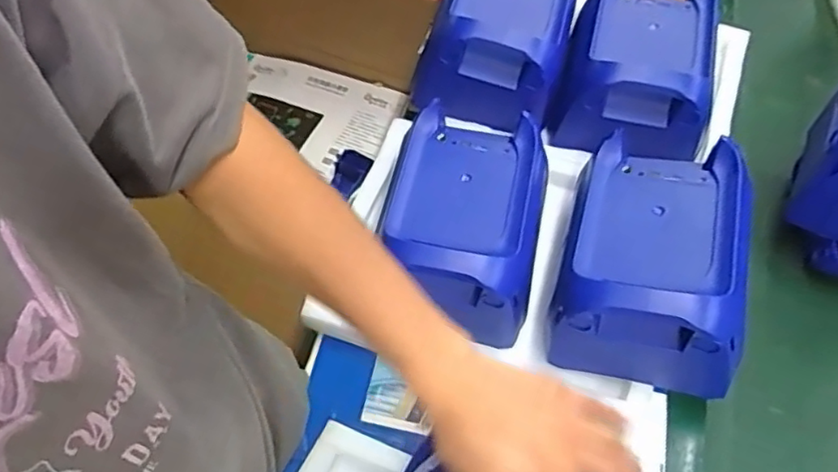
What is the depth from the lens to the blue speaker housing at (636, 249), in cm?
57.9
